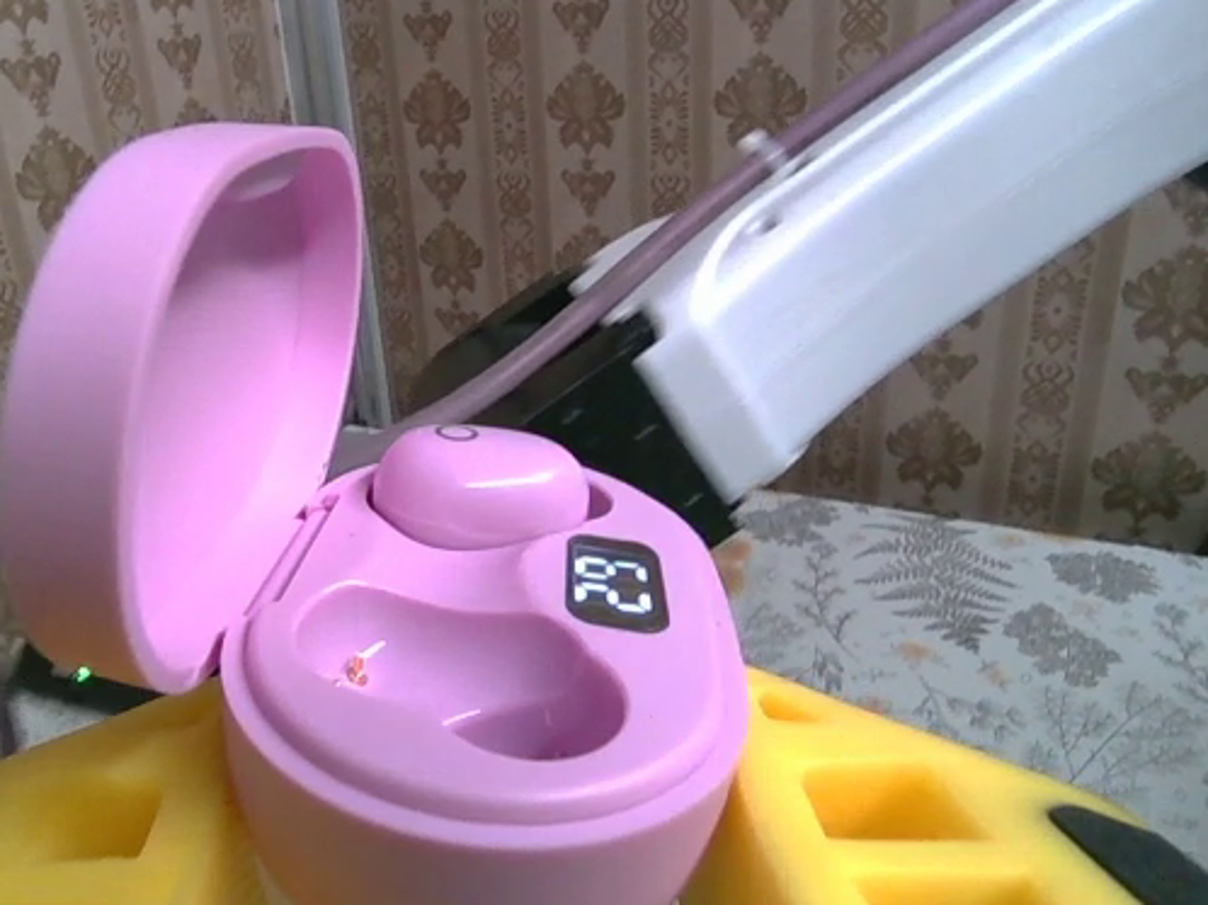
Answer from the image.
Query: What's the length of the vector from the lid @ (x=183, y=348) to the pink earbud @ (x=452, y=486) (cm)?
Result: Somewhere around 2.6 cm.
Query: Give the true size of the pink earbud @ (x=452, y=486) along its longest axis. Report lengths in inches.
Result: My estimate is 0.8 in.
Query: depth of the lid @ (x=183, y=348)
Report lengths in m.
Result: I'd estimate 0.080 m.
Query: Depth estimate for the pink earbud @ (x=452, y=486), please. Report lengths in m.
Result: About 0.085 m.
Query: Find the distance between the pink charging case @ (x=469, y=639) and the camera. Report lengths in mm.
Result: Estimated at 74 mm.
